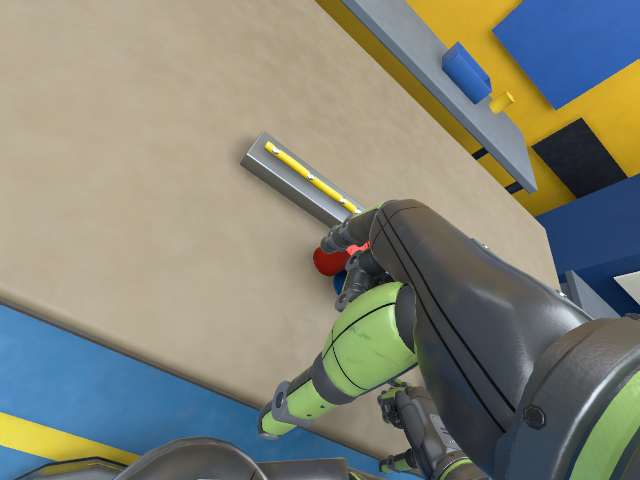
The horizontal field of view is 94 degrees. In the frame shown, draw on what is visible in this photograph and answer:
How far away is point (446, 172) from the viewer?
1056 millimetres

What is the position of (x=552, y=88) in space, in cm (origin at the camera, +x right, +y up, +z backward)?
(188.5, 122.8, -243.0)

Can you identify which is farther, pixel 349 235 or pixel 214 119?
pixel 214 119

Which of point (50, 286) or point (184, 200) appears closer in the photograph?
point (50, 286)

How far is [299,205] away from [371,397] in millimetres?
368

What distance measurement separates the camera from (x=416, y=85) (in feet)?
8.942

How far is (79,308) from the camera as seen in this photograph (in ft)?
1.110

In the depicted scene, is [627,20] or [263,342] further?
[627,20]

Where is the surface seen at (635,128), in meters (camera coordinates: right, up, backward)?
(2.658, 0.939, -2.525)

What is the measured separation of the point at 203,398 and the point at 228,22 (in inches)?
44.57

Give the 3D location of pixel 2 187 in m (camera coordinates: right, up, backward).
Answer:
(-0.363, 0.060, -0.343)

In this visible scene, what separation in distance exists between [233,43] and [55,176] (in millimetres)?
491

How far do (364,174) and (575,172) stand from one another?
3212 mm

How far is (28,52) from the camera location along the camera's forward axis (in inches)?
16.44

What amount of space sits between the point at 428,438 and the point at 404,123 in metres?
0.934

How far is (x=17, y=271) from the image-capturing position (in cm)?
32.1

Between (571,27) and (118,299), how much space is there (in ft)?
10.231

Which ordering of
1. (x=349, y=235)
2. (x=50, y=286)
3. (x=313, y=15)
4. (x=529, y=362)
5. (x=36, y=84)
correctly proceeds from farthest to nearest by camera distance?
1. (x=313, y=15)
2. (x=36, y=84)
3. (x=50, y=286)
4. (x=349, y=235)
5. (x=529, y=362)

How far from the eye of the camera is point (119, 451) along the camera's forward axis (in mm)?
873

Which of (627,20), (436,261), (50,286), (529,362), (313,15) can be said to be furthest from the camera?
(627,20)

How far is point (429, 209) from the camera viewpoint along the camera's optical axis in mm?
125

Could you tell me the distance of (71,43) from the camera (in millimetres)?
459

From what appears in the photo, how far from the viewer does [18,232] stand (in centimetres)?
33.5
